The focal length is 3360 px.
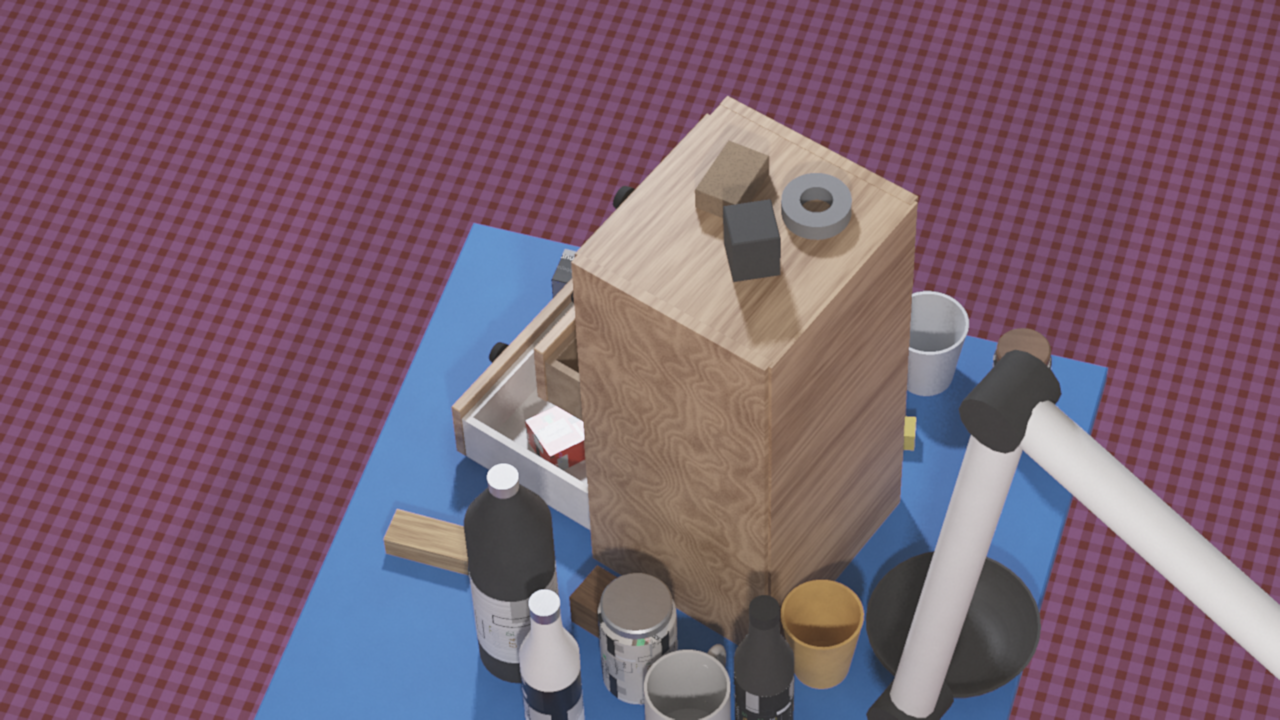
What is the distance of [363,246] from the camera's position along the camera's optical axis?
4923 millimetres

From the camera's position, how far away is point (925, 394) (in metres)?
3.696

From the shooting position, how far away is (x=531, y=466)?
3573 mm

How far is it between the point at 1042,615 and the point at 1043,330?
482 millimetres

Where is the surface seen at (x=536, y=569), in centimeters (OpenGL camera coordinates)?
(-10.3, -20.8, -333.7)

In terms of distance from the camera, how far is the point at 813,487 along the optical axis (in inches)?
132.10

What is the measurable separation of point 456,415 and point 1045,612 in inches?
47.50

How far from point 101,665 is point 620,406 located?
1.424 meters

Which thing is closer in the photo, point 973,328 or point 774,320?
point 774,320

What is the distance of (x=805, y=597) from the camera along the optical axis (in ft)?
11.326

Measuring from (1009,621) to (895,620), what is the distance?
4.66 inches

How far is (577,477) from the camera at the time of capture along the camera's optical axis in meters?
3.627

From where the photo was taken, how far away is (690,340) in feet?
10.311

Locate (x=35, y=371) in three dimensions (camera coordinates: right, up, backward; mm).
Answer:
(-863, -16, -4802)

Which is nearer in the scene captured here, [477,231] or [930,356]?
[930,356]

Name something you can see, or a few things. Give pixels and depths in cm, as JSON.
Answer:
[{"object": "bottle", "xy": [764, 666], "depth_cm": 330.8}, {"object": "box", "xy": [732, 178], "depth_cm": 320.2}]

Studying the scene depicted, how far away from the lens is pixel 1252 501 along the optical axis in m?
4.606

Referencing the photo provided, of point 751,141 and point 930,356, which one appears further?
point 930,356
